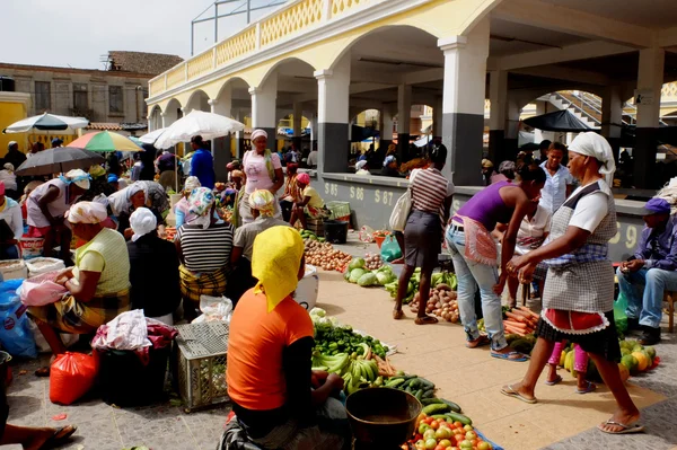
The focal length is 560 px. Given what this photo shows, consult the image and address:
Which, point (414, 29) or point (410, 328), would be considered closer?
point (410, 328)

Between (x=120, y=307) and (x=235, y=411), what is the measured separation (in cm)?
218

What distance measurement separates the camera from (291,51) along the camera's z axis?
520 inches

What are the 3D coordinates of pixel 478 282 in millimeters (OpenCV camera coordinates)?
(1219, 499, 4859)

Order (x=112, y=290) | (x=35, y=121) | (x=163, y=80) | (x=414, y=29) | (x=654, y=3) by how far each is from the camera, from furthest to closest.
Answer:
1. (x=163, y=80)
2. (x=35, y=121)
3. (x=414, y=29)
4. (x=654, y=3)
5. (x=112, y=290)

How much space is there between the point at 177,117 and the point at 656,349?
81.7 feet

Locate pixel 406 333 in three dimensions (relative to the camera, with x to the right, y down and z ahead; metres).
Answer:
(0.68, 1.09, 5.61)

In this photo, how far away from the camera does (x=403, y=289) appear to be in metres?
5.99

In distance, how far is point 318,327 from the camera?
502cm

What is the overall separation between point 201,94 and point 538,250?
1978 cm

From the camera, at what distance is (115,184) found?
32.0 ft

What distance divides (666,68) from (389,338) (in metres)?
12.1

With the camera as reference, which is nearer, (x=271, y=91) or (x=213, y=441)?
(x=213, y=441)

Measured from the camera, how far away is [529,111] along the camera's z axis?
2644cm

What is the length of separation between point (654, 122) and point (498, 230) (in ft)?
22.7

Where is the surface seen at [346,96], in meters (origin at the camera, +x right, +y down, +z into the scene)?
(0.19, -2.84, 12.36)

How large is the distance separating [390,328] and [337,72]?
7.73 m

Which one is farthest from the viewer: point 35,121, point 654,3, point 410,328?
point 35,121

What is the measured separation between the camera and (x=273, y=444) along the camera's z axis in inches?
108

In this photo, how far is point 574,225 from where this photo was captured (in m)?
3.48

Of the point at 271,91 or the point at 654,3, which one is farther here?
the point at 271,91

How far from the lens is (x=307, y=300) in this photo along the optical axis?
19.6 ft

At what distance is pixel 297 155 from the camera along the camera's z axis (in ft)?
61.6
